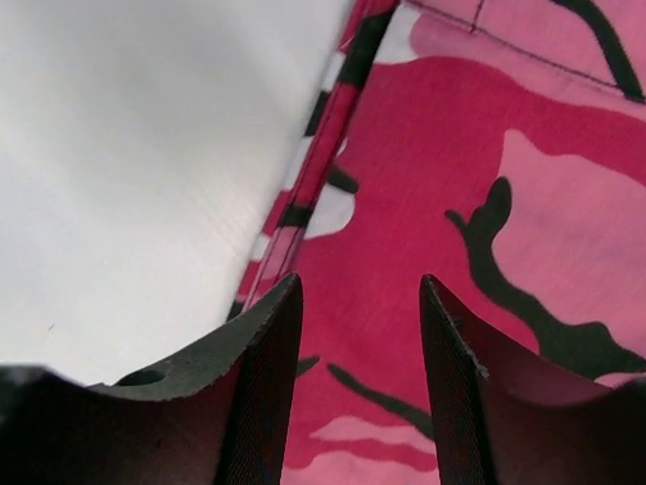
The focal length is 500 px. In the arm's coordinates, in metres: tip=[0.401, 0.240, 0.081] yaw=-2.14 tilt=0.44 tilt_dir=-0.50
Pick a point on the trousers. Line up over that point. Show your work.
Trousers: pixel (495, 174)
Going straight down, the gripper lands at: (364, 217)
Offset right in the image ≈ 0.049 m
Offset up in the image ≈ 0.018 m
Image right, in the arm's axes = (cos(yaw), sin(yaw)) = (cos(-2.14), sin(-2.14)) = (-0.539, -0.842)
Image up, in the arm's axes = (-sin(yaw), cos(yaw)) = (0.842, -0.539)
Move = offset right · image right + offset up · image up = 0.049 · (-0.539, -0.842) + 0.018 · (0.842, -0.539) = (-0.011, -0.051) m
Goal = tip + move = (0.401, 0.240) + (-0.011, -0.051) = (0.390, 0.189) m
Length of the move = √((-0.011)² + (-0.051)²) = 0.052 m
Lined up to begin with (within 0.02 m)? 0.052 ≥ 0.02, so no
